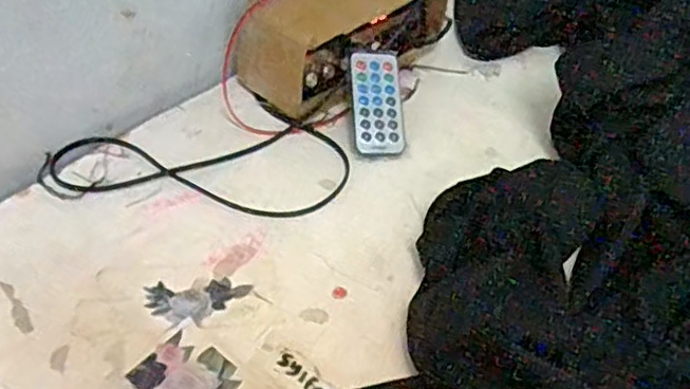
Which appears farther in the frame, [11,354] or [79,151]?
[79,151]

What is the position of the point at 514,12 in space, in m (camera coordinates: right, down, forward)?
(0.165, -0.178, 0.661)

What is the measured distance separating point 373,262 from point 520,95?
0.230 m

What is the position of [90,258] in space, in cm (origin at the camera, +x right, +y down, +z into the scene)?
(-15.9, 4.0, 44.5)

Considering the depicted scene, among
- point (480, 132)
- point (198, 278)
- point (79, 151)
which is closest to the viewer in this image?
point (198, 278)

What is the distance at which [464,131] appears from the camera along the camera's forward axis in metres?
0.561

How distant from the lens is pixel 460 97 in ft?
1.938

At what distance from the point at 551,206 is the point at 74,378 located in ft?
1.049

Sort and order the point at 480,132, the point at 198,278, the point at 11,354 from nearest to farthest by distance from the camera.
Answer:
the point at 11,354 → the point at 198,278 → the point at 480,132

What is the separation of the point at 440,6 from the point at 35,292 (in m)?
0.390

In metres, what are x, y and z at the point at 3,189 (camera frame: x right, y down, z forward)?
(-0.229, -0.003, 0.479)

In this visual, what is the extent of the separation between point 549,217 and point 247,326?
21.7 centimetres

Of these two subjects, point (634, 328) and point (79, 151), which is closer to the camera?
point (634, 328)

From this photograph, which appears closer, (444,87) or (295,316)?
(295,316)

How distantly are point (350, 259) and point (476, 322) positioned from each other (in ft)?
0.302

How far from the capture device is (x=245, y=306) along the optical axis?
0.435m

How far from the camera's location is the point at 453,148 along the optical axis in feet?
1.793

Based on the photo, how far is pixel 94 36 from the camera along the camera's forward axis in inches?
18.54

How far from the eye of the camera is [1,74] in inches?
17.44

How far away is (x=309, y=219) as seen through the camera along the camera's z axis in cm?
48.6

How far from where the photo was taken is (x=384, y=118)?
533 mm

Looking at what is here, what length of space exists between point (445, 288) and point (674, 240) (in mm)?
166

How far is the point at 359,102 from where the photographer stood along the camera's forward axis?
0.533 m
